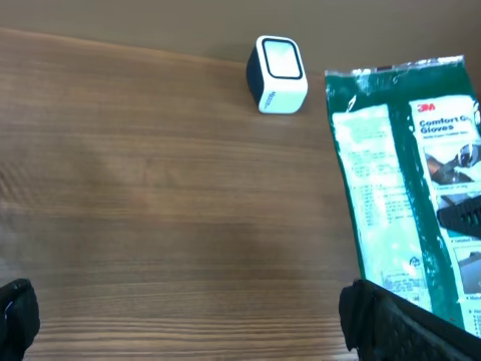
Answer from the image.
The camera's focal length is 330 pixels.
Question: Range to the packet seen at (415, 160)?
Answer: 292 millimetres

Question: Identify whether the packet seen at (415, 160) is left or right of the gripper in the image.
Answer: Right

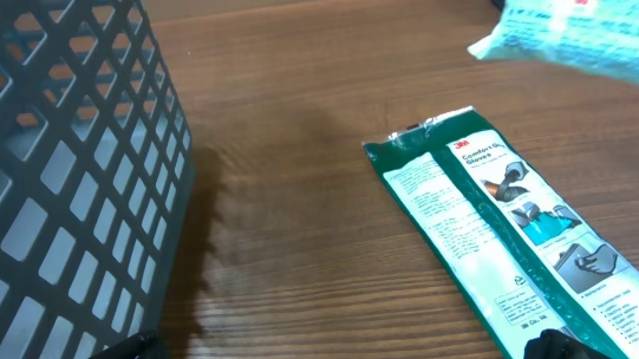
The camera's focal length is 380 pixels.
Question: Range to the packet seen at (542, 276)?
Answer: 294 millimetres

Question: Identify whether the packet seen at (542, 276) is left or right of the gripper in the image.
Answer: Right

